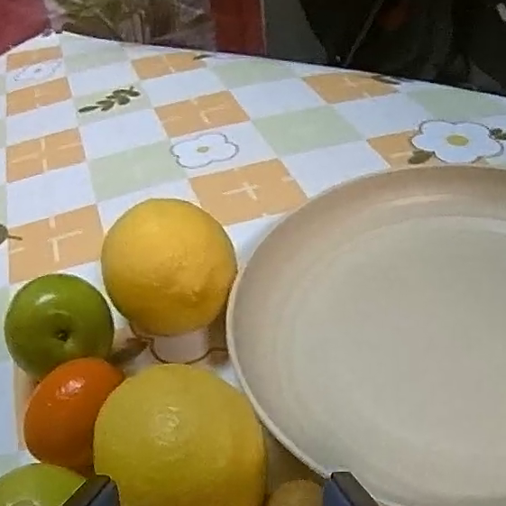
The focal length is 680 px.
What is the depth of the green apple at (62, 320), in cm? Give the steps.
Actual size ≈ 4.4 cm
Opposite edges: (5, 340), (109, 305)
Size in pixels = sqrt((109 - 5)^2 + (340 - 305)^2) = 110 px
Depth = focal length * actual size / size in pixels = 680 * 4.4 / 110 = 27.2 cm
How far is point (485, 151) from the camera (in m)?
0.366
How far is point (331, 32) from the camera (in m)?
1.334
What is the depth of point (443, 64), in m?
1.144
